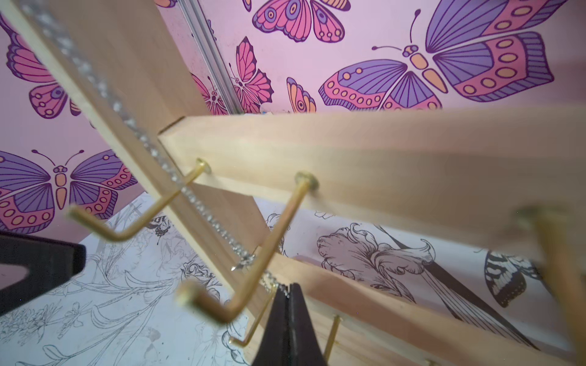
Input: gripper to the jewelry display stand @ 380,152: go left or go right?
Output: Right
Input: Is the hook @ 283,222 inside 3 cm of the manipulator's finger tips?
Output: No
